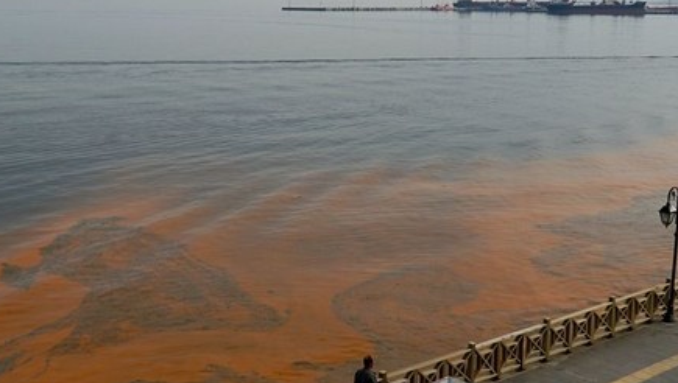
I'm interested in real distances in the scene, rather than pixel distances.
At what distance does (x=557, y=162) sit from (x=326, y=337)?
3749 cm

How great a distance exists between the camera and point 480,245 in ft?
127

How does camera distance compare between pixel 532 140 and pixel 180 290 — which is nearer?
pixel 180 290

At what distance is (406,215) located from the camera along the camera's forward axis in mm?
44288

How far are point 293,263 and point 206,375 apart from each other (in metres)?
11.6

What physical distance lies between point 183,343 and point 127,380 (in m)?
3.07

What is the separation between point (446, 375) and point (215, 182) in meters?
34.8

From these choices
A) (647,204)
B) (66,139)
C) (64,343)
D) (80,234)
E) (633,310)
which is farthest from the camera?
(66,139)

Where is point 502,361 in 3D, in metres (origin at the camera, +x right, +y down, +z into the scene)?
(3.48, 3.63, 18.64)

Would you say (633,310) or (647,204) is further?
(647,204)

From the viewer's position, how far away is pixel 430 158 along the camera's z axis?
201 feet

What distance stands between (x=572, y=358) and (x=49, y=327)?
1627cm

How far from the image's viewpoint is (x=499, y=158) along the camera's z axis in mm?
62215

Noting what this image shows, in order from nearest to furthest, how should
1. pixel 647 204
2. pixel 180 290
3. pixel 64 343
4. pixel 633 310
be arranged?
pixel 633 310, pixel 64 343, pixel 180 290, pixel 647 204

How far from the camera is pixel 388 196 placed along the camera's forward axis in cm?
4865

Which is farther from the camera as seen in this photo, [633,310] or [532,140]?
[532,140]

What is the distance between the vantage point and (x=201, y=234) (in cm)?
3939

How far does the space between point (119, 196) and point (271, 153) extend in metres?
16.1

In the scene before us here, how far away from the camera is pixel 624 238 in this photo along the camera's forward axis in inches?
1571

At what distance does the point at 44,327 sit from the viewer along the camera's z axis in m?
27.5

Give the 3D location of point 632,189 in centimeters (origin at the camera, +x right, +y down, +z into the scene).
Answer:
(1703, -11, 5162)

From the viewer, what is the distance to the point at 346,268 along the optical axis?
114ft

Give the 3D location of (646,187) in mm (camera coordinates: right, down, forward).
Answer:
(18018, -205, 52137)
